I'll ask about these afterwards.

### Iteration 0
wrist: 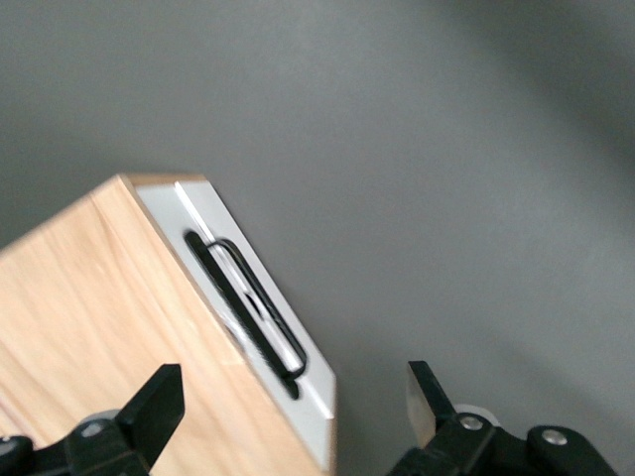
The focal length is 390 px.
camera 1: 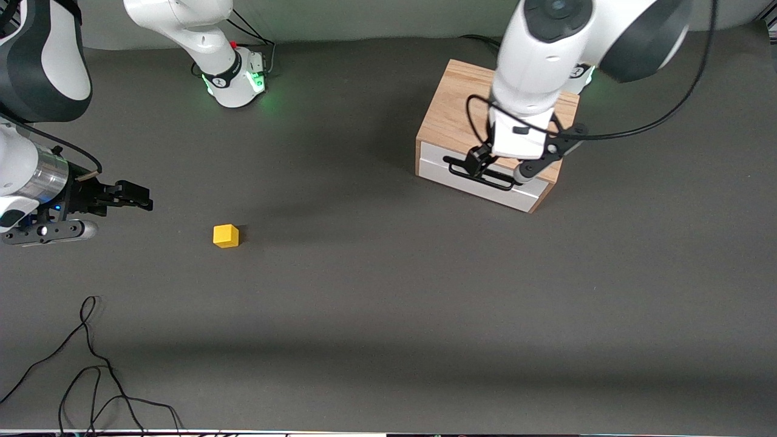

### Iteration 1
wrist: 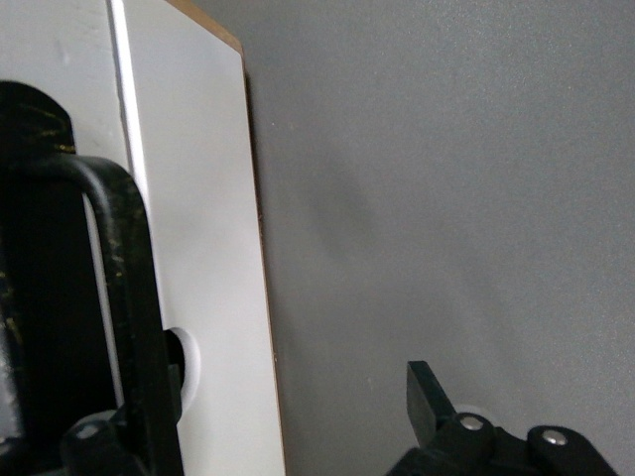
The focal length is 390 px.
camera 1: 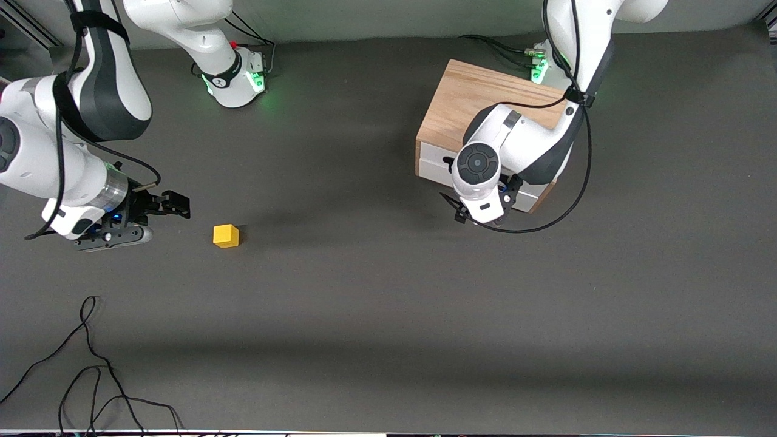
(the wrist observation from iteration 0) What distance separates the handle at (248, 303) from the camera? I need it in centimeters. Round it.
41 centimeters

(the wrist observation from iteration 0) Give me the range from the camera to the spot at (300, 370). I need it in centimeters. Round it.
40 centimeters

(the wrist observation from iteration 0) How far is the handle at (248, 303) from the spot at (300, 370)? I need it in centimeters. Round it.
9 centimeters

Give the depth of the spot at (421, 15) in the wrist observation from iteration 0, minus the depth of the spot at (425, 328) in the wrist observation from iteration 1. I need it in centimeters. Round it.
23 centimeters

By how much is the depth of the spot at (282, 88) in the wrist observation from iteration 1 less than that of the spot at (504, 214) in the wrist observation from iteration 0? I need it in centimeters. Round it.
27 centimeters

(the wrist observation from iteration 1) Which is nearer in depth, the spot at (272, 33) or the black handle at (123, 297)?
the black handle at (123, 297)

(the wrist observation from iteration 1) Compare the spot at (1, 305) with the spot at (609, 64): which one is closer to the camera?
the spot at (1, 305)

